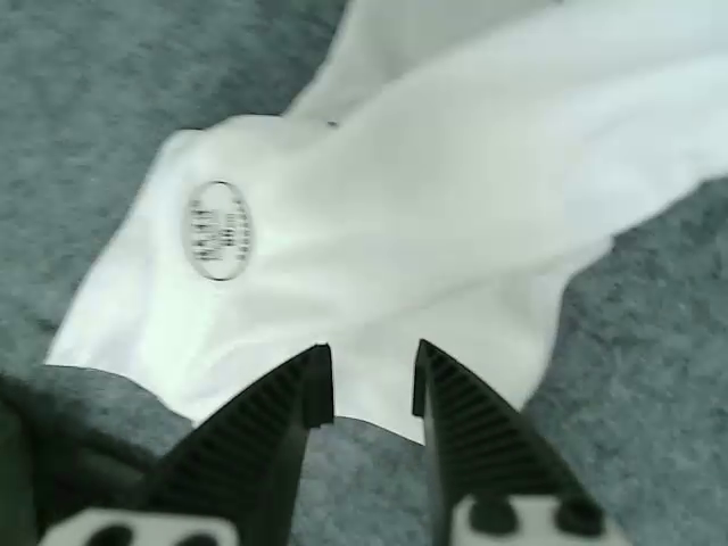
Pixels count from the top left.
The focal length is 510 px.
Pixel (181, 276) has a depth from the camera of 208mm.
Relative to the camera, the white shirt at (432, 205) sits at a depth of 194mm.
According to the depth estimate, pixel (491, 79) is 185mm from the camera.
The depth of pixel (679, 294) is 199mm.
